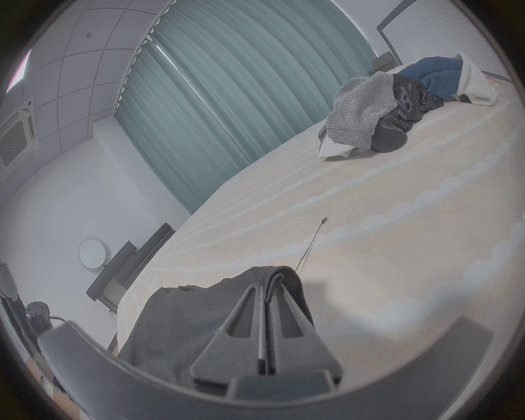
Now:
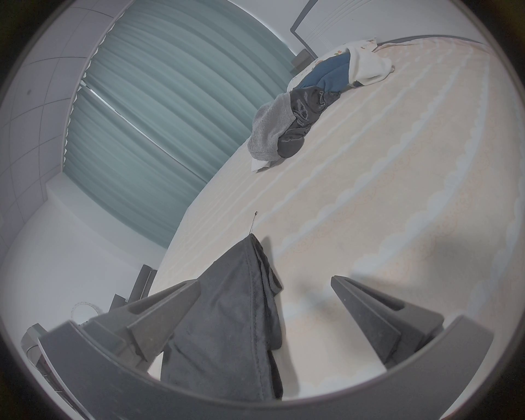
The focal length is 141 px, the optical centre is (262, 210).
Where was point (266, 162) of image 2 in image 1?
[348, 149]
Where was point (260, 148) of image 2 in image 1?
[349, 123]
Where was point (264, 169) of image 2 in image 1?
[338, 159]
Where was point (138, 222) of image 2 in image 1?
[173, 182]
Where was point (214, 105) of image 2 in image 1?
[280, 86]
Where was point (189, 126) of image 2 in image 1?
[249, 101]
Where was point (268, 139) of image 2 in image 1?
[363, 116]
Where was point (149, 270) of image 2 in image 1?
[168, 230]
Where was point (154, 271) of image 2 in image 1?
[172, 232]
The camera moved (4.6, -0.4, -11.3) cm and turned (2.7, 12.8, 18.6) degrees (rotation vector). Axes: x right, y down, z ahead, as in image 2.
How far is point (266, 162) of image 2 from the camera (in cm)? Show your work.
In image 1: (348, 149)
Lens distortion: too large to triangulate
Depth by eye ≈ 33.9 cm
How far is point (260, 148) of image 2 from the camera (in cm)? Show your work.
In image 1: (349, 123)
Lens distortion: too large to triangulate
Depth by eye ≈ 30.5 cm
